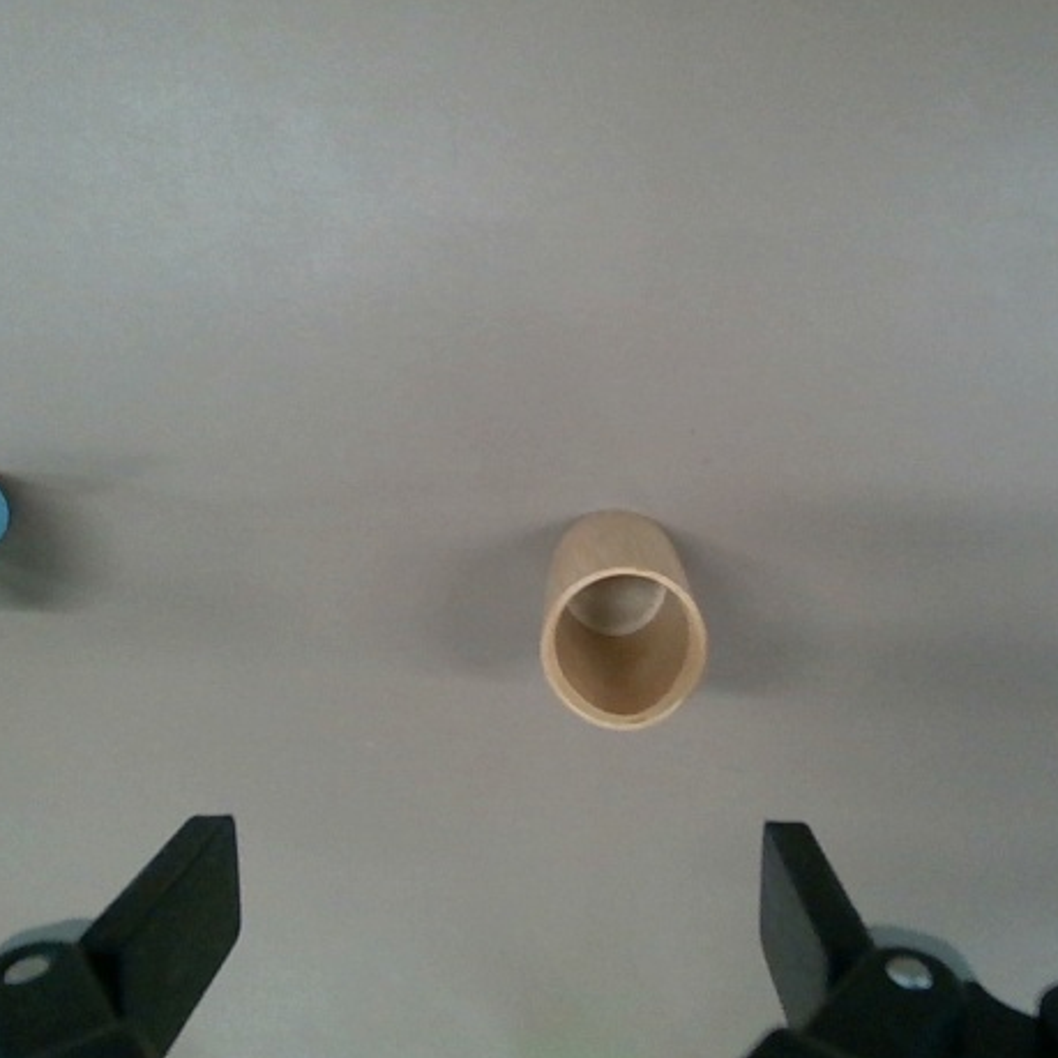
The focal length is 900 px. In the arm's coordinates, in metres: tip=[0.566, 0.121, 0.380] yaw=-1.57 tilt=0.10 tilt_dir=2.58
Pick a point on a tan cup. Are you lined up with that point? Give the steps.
Tan cup: pixel (621, 621)
Going straight down, the gripper lands at: (578, 484)
Offset right in the image ≈ 0.025 m
Offset up in the image ≈ -0.082 m
Image right, in the arm's axes = (cos(yaw), sin(yaw)) = (cos(-1.57), sin(-1.57)) = (0.001, -1.000)
Image up, in the arm's axes = (-sin(yaw), cos(yaw)) = (1.000, 0.001)
Move = offset right × image right + offset up × image up = 0.025 × (0.001, -1.000) + (-0.082) × (1.000, 0.001) = (-0.082, -0.025) m
New position = tip + move = (0.566, 0.121) + (-0.082, -0.025) = (0.484, 0.096) m
Length of the move = √((-0.082)² + (-0.025)²) = 0.086 m
Lined up (within 0.02 m)? 0.086 ≥ 0.02, so no
